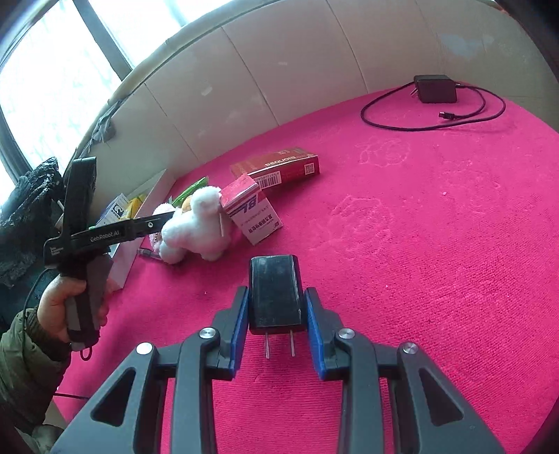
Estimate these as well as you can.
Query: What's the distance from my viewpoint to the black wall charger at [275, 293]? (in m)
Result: 0.107 metres
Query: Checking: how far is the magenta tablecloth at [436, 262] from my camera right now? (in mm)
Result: 105 millimetres
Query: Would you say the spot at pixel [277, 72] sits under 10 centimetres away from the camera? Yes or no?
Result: no
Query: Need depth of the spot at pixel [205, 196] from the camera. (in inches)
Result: 6.4 inches
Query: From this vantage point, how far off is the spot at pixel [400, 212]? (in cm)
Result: 14.1 centimetres
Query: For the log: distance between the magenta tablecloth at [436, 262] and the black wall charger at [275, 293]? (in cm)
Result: 9.9 centimetres
